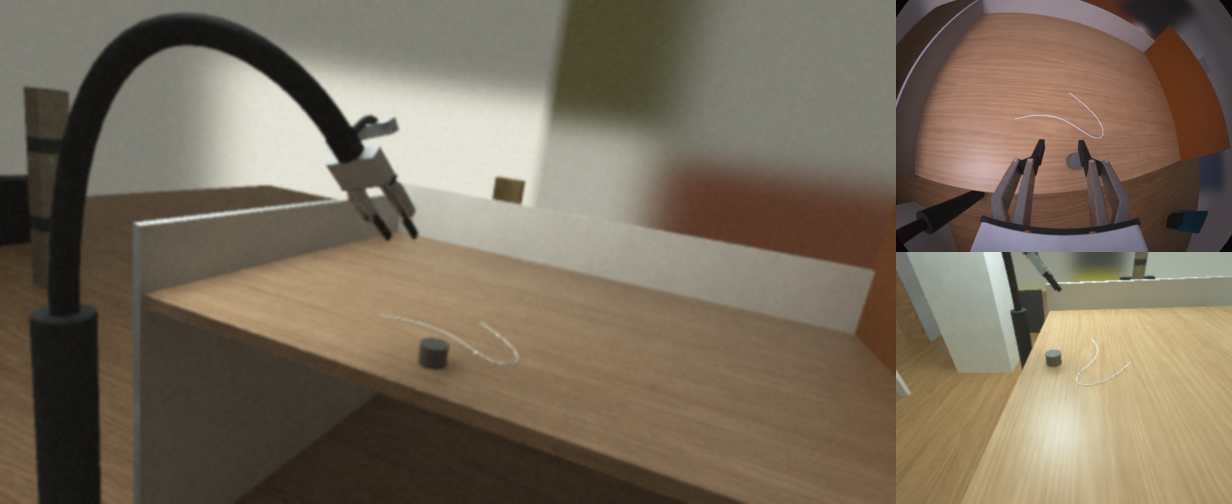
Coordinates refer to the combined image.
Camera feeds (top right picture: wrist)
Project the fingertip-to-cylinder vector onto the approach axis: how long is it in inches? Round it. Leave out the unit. 5
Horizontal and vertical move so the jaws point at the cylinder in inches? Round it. 1 to the right; 5 down
